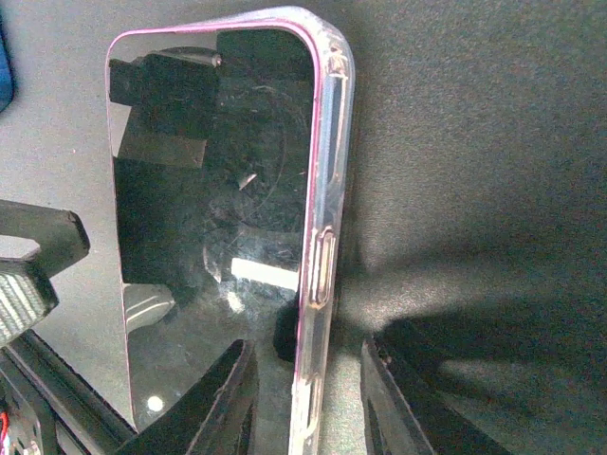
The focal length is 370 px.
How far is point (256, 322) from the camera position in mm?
101

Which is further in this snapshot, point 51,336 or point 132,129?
point 51,336

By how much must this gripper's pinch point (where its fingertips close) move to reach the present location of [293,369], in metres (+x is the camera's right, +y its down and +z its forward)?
(-0.004, 0.003, 0.001)

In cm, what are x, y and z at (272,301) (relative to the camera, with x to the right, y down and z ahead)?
(-0.7, 1.9, 9.7)

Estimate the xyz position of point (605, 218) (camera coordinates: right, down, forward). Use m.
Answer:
(0.053, -0.002, 0.064)

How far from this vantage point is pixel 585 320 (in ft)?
0.224

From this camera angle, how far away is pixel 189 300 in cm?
11.5

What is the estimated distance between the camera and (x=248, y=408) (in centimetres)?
8.5

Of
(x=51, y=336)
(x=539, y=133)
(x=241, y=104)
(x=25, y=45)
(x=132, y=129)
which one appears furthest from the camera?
(x=51, y=336)

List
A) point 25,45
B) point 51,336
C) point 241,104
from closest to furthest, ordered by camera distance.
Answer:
point 241,104 < point 25,45 < point 51,336

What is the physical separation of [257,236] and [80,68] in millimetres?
130

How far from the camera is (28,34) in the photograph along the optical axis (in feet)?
0.608

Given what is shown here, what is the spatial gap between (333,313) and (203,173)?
52 millimetres

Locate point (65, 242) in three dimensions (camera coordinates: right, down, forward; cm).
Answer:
(-8.0, 0.5, 12.6)

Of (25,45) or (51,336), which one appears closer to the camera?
(25,45)

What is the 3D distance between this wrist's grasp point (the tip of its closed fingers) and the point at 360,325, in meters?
0.016

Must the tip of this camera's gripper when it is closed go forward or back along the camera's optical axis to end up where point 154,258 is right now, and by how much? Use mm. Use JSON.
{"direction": "forward", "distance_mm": 25}

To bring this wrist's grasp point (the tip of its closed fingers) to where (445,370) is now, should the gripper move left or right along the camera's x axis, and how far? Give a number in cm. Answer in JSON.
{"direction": "right", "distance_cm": 3.1}

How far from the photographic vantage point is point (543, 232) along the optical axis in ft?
0.229

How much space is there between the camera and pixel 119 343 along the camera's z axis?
18.6cm

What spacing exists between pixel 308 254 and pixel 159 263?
56 mm

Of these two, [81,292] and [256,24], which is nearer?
[256,24]

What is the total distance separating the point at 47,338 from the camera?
9.80 inches

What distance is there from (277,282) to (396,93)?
2.10 inches

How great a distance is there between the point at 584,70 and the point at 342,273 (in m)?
0.064

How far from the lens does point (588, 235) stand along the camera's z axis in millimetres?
66

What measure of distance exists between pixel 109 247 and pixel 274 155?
121 millimetres
